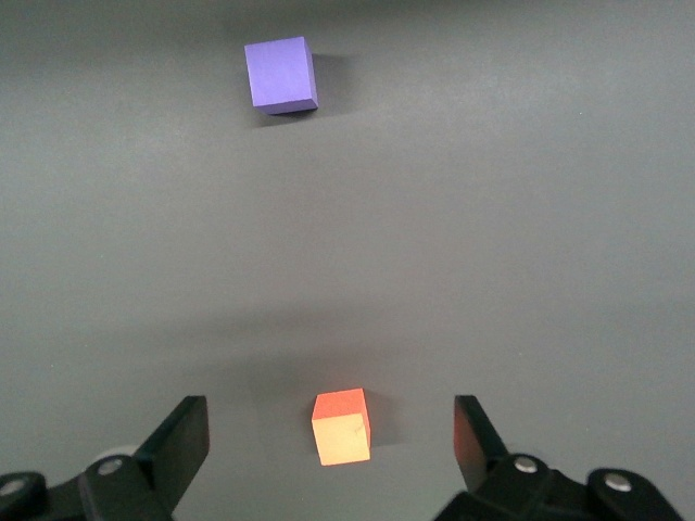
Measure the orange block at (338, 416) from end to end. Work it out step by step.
Physical span ≈ 8.4 cm
Edges: (335, 391), (346, 462)
Span in the image = √((346 − 335)² + (462 − 391)²) = 72 px
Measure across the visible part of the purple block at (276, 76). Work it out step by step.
Physical span ≈ 6.4 cm
Edges: (250, 81), (312, 71)
Span in the image = √((312 − 250)² + (81 − 71)²) = 63 px
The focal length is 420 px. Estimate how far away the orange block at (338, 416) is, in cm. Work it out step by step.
Depth = focal length × physical span / span in the image = 420 × 8.4 / 72 = 49.0 cm
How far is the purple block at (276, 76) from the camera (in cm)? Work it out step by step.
Depth = focal length × physical span / span in the image = 420 × 6.4 / 63 = 42.7 cm
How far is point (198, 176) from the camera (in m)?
0.502
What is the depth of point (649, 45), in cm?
45.4
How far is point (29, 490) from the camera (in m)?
0.098
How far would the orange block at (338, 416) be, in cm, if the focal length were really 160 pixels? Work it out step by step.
Depth = focal length × physical span / span in the image = 160 × 8.4 / 72 = 18.7 cm
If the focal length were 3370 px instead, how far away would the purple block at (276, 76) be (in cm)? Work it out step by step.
Depth = focal length × physical span / span in the image = 3370 × 6.4 / 63 = 342.3 cm
